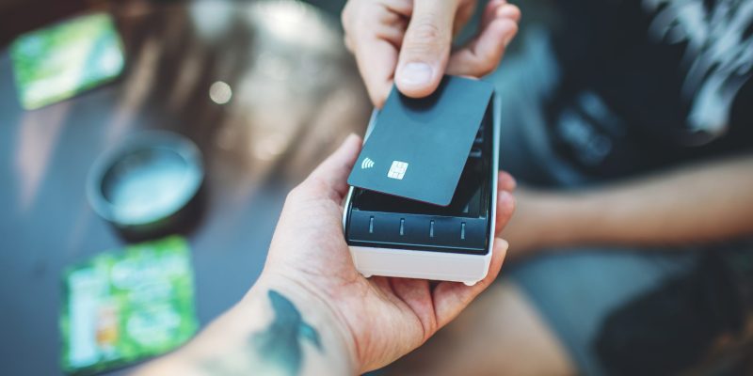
distance from the white terminal base seen at (x=431, y=258) to the green packet with text seen at (x=66, y=59)	37.4 cm
the white terminal base seen at (x=431, y=258) observed depth	37.3 cm
